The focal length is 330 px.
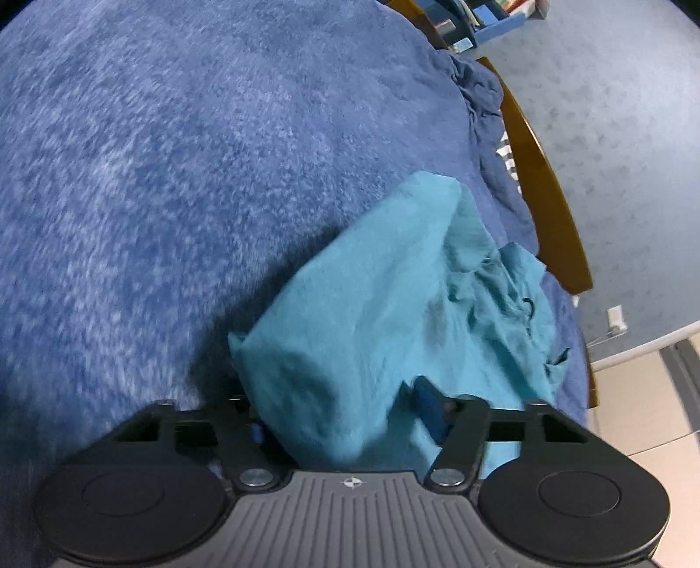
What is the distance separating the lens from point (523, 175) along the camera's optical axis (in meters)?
1.505

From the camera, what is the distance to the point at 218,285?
130mm

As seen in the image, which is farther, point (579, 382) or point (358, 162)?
point (579, 382)

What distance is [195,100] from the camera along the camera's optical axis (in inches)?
5.68

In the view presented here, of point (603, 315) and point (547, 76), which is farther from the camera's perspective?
point (603, 315)

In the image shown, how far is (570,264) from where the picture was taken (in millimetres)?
1547

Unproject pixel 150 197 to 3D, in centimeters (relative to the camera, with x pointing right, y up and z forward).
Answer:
(-8.7, 3.9, 11.0)

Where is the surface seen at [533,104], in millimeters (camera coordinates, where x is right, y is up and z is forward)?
(973, 1048, 1389)

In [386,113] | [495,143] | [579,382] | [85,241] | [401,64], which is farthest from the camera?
[495,143]

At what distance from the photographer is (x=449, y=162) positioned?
0.686 meters

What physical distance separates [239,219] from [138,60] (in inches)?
4.80

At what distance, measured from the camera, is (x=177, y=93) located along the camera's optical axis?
0.134 metres

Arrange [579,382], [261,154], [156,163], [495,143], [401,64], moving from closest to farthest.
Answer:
[156,163]
[261,154]
[401,64]
[579,382]
[495,143]

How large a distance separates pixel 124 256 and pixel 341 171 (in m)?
0.197

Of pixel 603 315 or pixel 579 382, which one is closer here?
pixel 579 382

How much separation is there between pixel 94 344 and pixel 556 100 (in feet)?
6.670

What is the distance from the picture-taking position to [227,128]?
6.32 inches

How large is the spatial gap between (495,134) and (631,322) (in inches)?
57.80

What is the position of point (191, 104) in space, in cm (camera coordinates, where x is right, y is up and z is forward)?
(-9.4, 10.6, 14.1)

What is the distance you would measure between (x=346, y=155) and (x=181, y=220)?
7.56 inches

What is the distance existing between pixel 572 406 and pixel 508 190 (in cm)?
94.9

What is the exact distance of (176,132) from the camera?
0.420 ft

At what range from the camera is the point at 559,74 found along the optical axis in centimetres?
124.3
